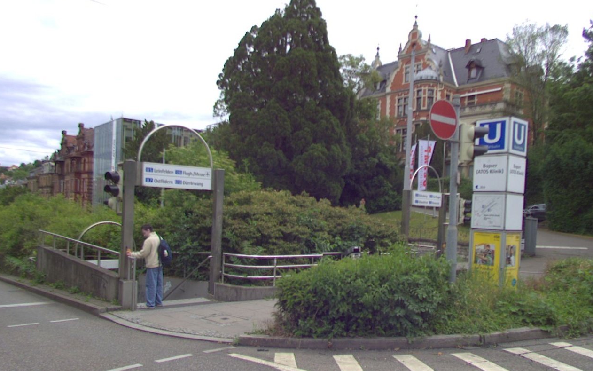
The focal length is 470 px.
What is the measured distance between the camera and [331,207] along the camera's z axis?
14491 mm

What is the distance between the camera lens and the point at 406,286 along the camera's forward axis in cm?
642

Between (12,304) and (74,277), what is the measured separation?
4.93 ft

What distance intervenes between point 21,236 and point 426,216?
1160 inches

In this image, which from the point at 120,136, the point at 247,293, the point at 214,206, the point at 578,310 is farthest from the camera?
the point at 120,136

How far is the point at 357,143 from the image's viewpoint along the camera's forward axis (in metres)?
43.9

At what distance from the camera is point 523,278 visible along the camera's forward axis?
23.8 ft

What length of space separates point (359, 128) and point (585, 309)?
37028 mm

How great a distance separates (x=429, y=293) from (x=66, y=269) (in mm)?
10911

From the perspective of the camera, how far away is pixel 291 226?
1213 cm

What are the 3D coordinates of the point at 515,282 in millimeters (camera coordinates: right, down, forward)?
(3461, 1494, 7263)

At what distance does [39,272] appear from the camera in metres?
15.4

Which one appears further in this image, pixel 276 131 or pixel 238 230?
pixel 276 131

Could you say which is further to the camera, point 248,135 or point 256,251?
point 248,135

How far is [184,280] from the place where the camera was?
12.2 m

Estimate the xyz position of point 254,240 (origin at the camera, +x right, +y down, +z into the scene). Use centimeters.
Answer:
(-105, 135, 1167)

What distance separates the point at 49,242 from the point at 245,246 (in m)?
10.5

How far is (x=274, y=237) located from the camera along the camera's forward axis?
11.8 metres

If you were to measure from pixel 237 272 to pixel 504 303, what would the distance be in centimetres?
619

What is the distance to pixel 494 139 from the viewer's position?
4999 cm

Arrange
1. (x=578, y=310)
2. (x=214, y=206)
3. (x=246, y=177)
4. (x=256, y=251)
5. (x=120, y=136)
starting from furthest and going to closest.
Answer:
(x=120, y=136), (x=246, y=177), (x=214, y=206), (x=256, y=251), (x=578, y=310)

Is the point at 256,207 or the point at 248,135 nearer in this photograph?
the point at 256,207

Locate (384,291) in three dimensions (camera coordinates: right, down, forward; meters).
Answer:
(1.21, 1.42, 6.36)
